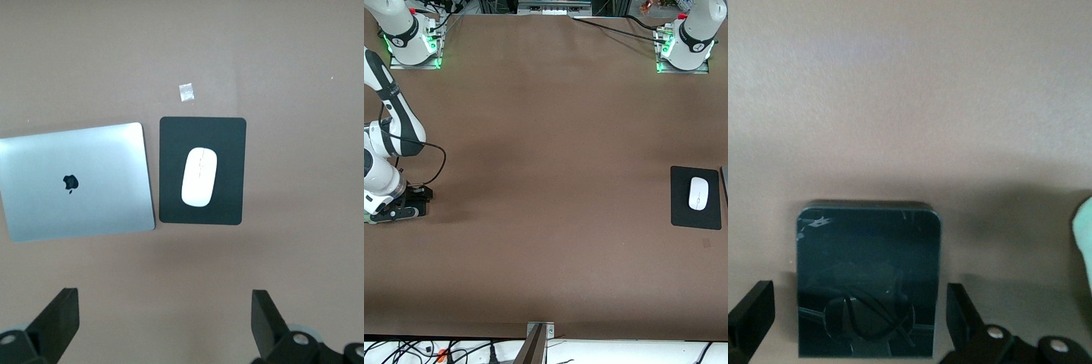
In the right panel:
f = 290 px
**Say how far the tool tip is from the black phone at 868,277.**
about 2.4 centimeters

